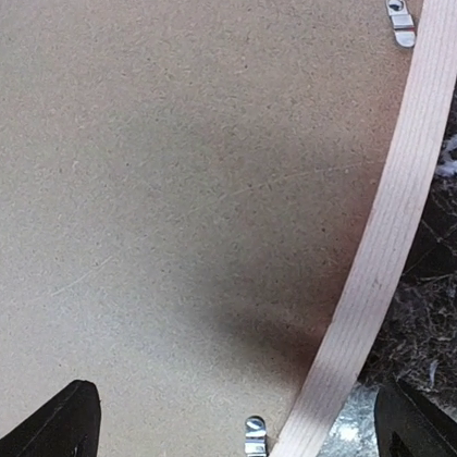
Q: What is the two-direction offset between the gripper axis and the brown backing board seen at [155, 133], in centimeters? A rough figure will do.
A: The alignment correction needed for the brown backing board seen at [155, 133] in the gripper's frame is 3 centimeters to the left and 5 centimeters up.
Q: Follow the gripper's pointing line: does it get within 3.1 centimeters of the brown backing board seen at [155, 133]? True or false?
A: false
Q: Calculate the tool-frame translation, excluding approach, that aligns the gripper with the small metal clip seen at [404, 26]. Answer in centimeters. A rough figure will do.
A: The in-plane displacement from the gripper axis to the small metal clip seen at [404, 26] amounts to 6 centimeters to the right and 10 centimeters up.
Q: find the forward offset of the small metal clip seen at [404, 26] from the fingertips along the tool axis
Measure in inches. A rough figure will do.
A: Measured along the approach axis, the fingertips are short of the small metal clip seen at [404, 26] by 3 inches.
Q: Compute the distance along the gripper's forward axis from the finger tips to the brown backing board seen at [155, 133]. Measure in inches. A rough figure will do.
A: The gripper's remaining advance to be level with the brown backing board seen at [155, 133] is 3 inches.
